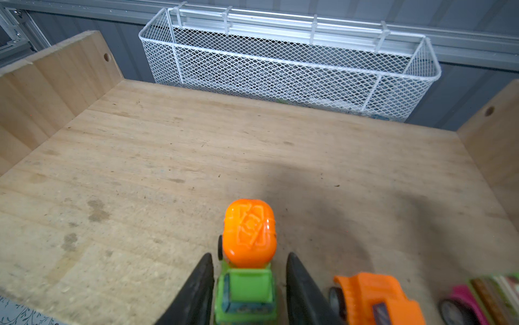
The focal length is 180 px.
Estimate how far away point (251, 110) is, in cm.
19.3
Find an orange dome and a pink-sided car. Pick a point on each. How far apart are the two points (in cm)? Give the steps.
Orange dome: pixel (246, 253), depth ~ 7.8 cm
Pink-sided car: pixel (466, 304), depth ~ 8.5 cm
Difference across the image ~ 10.6 cm
Depth difference = 8.5 - 7.8 = 0.7 cm
Straight-line distance = sqrt(difference across the image**2 + depth difference**2) = sqrt(10.6**2 + 0.7**2) = 10.6 cm
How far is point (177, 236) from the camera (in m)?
0.116
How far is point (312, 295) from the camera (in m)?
0.068
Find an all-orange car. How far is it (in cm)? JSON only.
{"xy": [376, 301], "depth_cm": 7.6}
